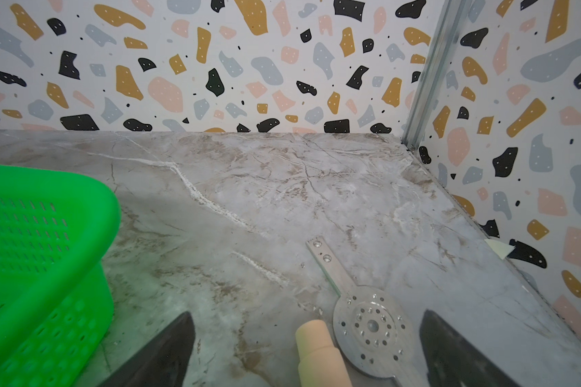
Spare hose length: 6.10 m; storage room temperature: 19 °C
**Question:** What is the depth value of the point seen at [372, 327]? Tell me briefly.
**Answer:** Around 7.6 inches.

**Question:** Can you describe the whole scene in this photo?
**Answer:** A marbled grey surface is enclosed by white panels with a colourful terrazzo-style pattern. A bright green perforated basket sits on the left, and a flat grey tool with a round, perforated head lies near a beige cylindrical object at the front. Dark, blurry gripper fingers show at the bottom edge.

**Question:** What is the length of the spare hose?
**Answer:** 6.10 m

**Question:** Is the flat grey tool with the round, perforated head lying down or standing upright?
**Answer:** It is lying flat on the surface.

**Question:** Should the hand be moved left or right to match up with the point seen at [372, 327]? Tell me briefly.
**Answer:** The answer is right.

